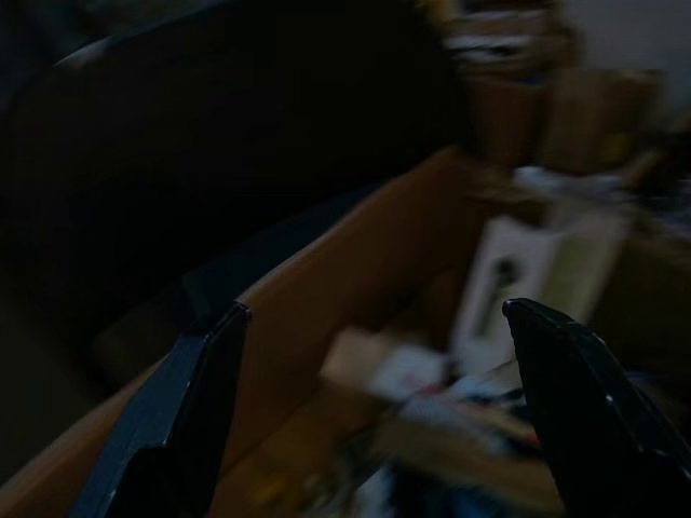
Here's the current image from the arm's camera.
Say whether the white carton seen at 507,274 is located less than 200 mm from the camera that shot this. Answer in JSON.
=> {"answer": false}
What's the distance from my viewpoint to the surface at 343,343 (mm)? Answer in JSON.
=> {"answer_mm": 438}
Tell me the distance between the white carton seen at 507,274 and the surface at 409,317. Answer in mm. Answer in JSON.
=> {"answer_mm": 146}
